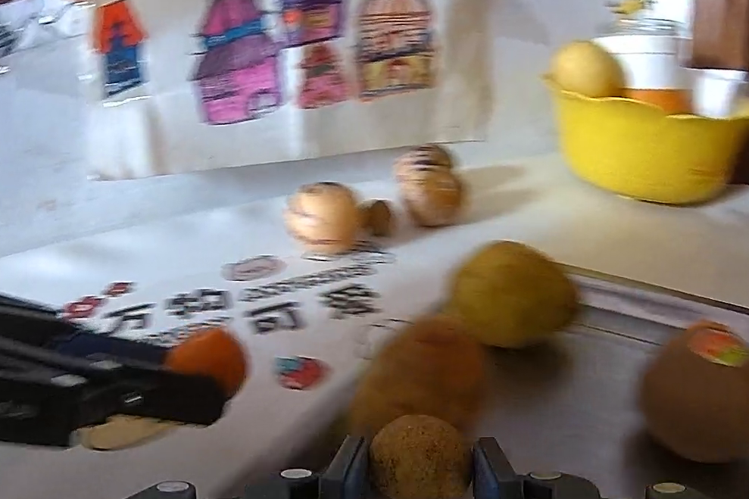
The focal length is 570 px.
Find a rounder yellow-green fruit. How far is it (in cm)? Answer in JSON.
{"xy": [513, 297], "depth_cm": 27.0}
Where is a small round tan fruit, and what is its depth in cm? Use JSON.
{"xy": [420, 462], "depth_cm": 13.4}
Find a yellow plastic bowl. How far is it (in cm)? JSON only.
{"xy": [639, 151], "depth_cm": 42.9}
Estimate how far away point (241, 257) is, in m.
0.39
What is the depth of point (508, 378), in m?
0.28
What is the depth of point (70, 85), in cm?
36.8
